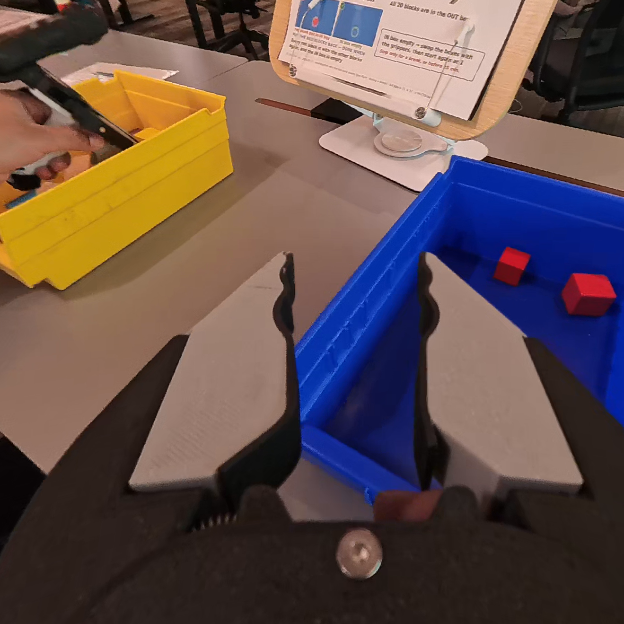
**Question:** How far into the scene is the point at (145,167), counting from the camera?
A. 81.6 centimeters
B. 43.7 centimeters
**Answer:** B

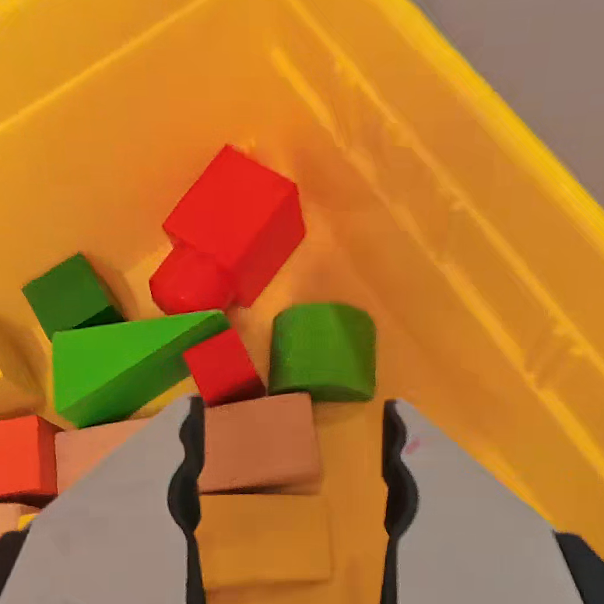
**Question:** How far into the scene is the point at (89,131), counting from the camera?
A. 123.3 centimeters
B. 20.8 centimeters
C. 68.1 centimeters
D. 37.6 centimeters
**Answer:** B

